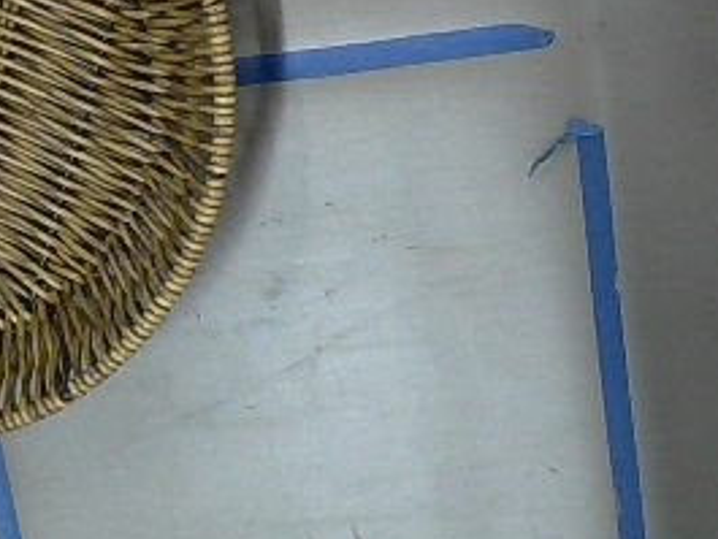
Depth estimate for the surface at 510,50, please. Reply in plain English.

The surface at 510,50 lies at roughly 42.8 centimeters from the camera.

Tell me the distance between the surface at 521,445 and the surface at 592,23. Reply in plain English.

A straight line from the surface at 521,445 to the surface at 592,23 would be 15.5 centimeters long.

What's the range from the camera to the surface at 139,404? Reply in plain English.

The surface at 139,404 sits 48.1 centimeters from the camera.

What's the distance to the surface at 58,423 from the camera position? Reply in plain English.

Seen from the camera, the surface at 58,423 lies at a depth of 48.8 centimeters.

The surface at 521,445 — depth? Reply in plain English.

The surface at 521,445 sits 46.2 centimeters from the camera.

